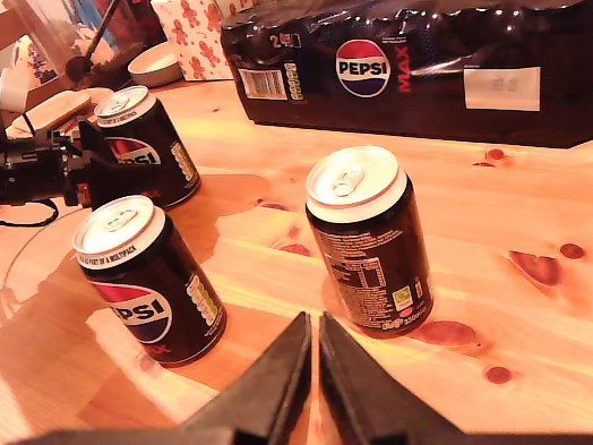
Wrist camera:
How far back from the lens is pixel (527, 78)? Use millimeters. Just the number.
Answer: 398
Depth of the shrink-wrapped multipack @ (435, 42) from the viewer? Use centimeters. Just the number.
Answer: 42.7
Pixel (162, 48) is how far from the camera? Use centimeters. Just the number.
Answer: 86.1
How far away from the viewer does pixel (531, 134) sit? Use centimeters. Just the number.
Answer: 42.7
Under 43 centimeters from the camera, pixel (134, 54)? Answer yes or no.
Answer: No
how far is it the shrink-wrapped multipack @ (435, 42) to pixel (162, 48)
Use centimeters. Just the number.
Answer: 56.9
